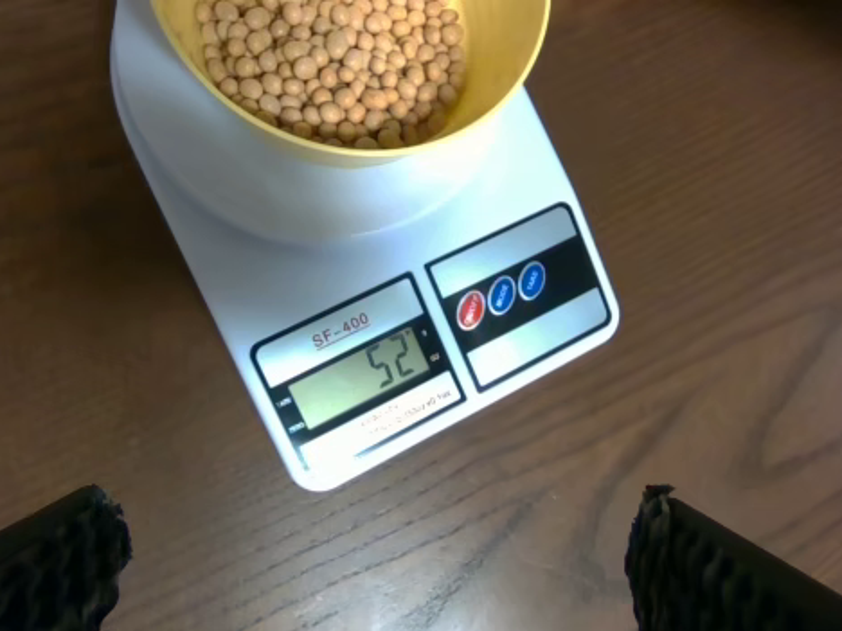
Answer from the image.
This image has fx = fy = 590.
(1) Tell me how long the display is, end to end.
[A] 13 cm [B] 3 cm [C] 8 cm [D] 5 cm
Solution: [D] 5 cm
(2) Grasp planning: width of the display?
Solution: 2 cm.
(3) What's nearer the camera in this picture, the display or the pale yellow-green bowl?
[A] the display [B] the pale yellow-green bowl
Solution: [B] the pale yellow-green bowl
